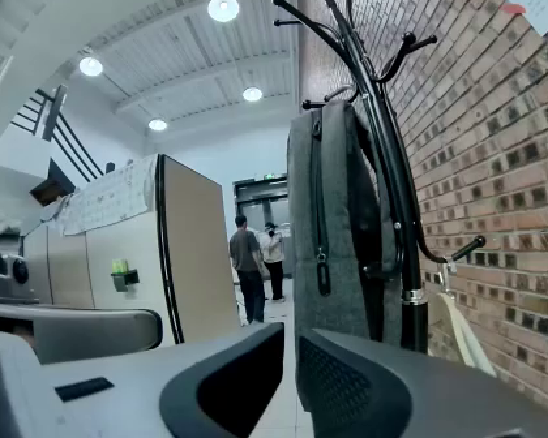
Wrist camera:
(1) What is the distance between the black coat rack at (385, 133) and the backpack at (332, 224), measured point to point?
Solution: 0.22 m
(2) camera to the beige partition at (196, 249) distance pls
Solution: 1.42 m
(3) From where the camera stands, is the surface at (192, 312) or the backpack at (332, 224) closer?
Solution: The backpack at (332, 224)
(4) At what distance from the camera does the black coat rack at (385, 133) appear?
Solution: 0.29 m
(5) Estimate the distance between the camera and the surface at (146, 134).
Solution: 5.67 m
(6) Is the surface at (257, 103) in excess of 3.2 m from the lens?
Solution: Yes
(7) Taking depth into account, what's the distance between the beige partition at (196, 249) and the surface at (257, 103)?
Solution: 5.12 m
